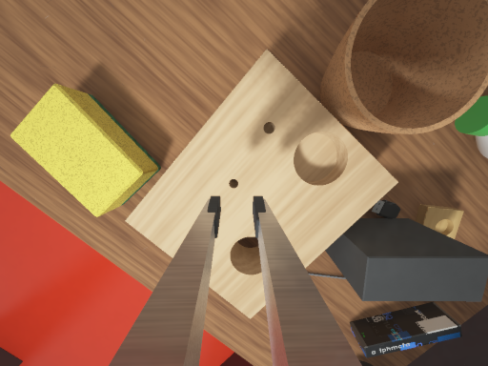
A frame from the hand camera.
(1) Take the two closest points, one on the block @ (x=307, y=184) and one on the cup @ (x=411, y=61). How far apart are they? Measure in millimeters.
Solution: 5
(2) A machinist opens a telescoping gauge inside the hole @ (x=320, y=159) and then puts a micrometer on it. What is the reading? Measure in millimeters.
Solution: 43
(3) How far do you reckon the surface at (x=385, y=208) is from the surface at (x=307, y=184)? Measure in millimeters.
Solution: 109
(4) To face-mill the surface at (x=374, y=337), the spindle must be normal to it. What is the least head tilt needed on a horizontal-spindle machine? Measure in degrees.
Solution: 0
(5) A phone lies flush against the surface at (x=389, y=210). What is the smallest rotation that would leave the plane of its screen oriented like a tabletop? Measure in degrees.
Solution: 1
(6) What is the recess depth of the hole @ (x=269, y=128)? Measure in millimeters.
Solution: 9
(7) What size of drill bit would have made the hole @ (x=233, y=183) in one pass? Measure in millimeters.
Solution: 8
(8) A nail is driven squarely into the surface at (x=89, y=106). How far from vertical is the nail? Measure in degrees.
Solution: 90
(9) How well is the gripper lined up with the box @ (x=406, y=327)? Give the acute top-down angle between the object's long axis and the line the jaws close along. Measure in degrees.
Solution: 18
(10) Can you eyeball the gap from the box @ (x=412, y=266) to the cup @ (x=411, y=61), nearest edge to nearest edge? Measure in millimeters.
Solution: 86
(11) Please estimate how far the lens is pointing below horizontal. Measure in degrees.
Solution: 79
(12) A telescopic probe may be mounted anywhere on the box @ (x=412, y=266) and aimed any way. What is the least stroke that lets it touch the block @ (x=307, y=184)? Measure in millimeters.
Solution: 6
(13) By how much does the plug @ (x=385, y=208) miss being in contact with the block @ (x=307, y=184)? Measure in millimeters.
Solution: 27
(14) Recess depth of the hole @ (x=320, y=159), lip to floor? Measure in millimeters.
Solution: 19
